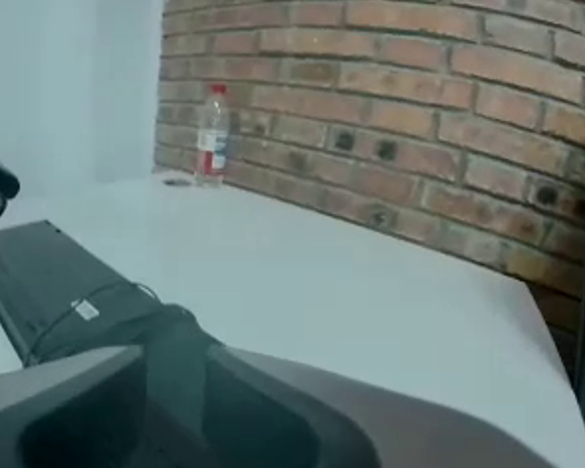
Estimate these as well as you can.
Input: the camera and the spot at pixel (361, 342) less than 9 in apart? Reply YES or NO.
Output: NO
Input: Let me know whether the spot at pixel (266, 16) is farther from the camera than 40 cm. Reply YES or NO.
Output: YES
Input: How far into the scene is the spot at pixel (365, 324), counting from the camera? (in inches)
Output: 12.8 in
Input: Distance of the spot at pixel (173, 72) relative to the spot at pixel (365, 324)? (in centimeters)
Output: 70.9 cm
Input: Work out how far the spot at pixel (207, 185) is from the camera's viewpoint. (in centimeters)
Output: 62.2 cm
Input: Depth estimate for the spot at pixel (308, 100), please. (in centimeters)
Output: 57.6 cm
